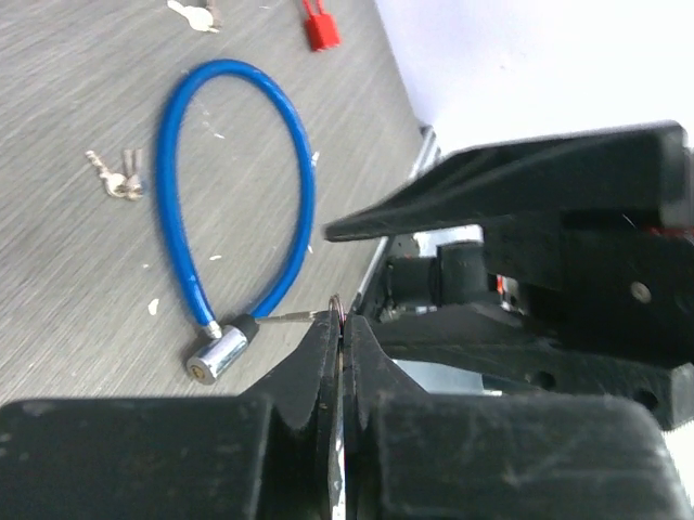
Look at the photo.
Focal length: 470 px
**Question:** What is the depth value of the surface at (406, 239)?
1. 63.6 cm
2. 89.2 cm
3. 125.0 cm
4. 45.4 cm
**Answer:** 1. 63.6 cm

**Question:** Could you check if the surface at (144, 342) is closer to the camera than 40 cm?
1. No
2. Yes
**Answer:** 2. Yes

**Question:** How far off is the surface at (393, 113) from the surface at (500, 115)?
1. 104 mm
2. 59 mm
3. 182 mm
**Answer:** 3. 182 mm

